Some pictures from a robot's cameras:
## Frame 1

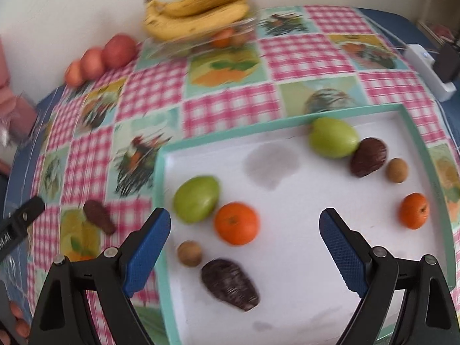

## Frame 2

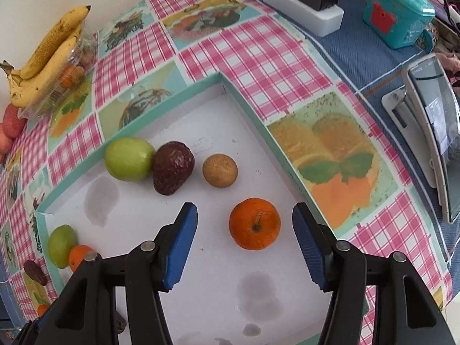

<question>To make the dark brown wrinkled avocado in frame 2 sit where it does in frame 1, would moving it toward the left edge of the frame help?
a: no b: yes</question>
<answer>a</answer>
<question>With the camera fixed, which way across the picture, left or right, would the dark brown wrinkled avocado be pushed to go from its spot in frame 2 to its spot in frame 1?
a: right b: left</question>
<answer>a</answer>
